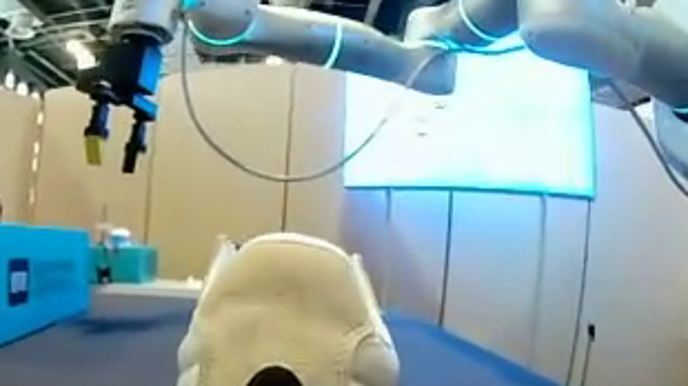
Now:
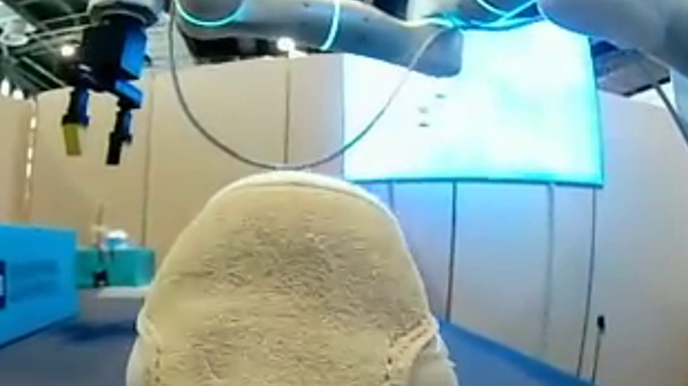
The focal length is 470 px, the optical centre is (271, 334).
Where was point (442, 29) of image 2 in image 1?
[438, 51]
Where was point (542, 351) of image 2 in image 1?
[531, 359]
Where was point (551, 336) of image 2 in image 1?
[540, 344]
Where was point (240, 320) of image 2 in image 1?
[258, 319]
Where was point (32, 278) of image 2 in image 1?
[51, 275]
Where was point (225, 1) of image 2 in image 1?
[235, 23]
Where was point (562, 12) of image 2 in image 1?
[543, 46]
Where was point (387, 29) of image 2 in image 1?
[385, 50]
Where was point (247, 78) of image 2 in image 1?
[252, 85]
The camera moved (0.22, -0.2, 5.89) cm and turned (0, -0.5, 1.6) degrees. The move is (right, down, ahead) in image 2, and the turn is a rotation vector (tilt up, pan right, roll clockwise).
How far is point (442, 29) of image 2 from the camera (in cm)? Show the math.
Same point in image 1: (438, 51)
Lens distortion: too large to triangulate
Estimated depth ≈ 60.9 cm
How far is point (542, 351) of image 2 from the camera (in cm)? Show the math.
Same point in image 1: (531, 359)
Lens distortion: too large to triangulate
Estimated depth ≈ 206.0 cm
